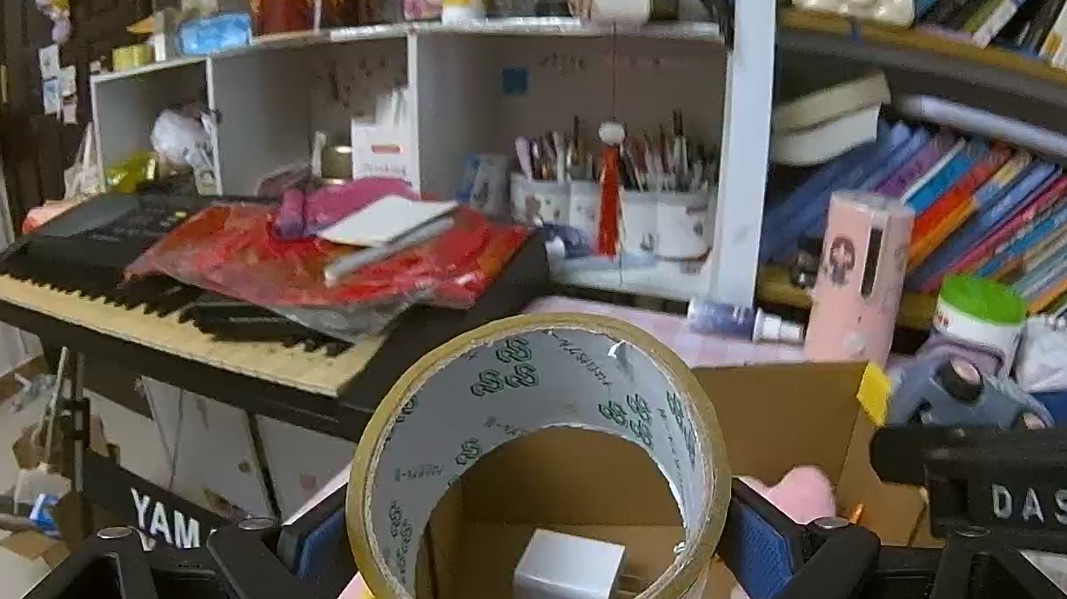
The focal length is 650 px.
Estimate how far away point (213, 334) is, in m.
0.59
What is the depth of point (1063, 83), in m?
0.47
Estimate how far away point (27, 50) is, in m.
1.41
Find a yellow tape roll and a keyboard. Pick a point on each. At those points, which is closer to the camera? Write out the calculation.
Yellow tape roll: at (523, 375), depth ~ 16.4 cm
Keyboard: at (58, 284), depth ~ 73.1 cm
Comparison: 16.4 < 73.1
Answer: yellow tape roll
